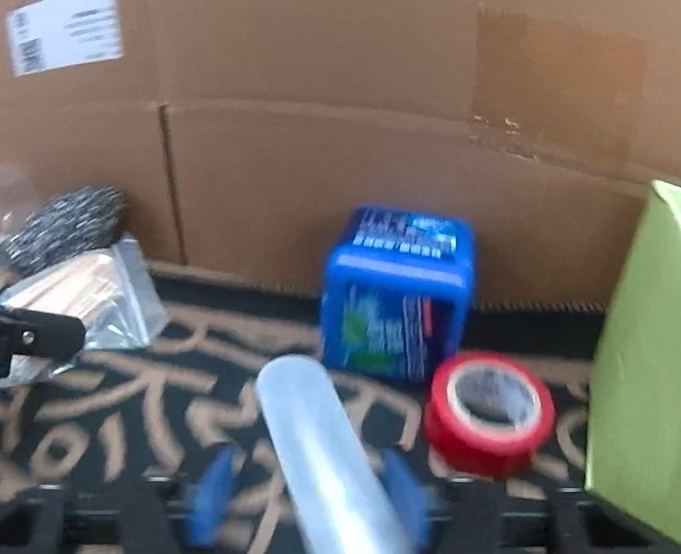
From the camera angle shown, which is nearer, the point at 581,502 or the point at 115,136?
the point at 581,502

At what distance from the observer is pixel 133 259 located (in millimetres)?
234

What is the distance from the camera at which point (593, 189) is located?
0.614 ft

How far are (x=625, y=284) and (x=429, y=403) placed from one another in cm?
9.1

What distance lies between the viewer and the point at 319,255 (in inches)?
9.45

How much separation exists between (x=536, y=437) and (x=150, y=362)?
0.154 meters

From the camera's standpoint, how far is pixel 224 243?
252mm

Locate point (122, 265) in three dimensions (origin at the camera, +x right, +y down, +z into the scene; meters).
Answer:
(-0.105, -0.007, 0.227)

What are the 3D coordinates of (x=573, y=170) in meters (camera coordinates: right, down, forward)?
(0.096, -0.046, 0.186)

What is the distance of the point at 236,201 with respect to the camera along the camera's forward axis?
236 mm

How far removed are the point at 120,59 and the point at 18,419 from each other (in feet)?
0.559

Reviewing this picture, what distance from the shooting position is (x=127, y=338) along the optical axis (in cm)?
20.8

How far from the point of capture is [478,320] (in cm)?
22.3

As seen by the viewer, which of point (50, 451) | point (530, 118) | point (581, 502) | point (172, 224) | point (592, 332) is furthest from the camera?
point (172, 224)

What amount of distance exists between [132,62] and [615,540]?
0.251m

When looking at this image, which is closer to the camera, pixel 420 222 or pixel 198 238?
pixel 420 222

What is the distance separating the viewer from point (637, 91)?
0.161 m

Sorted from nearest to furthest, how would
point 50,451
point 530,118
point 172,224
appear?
point 50,451 → point 530,118 → point 172,224

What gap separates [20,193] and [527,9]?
0.287 meters

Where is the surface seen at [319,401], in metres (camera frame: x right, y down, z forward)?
(-0.007, 0.039, 0.154)

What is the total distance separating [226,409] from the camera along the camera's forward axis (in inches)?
7.06

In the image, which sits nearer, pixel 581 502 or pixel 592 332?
pixel 581 502

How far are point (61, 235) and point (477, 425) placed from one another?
8.62 inches
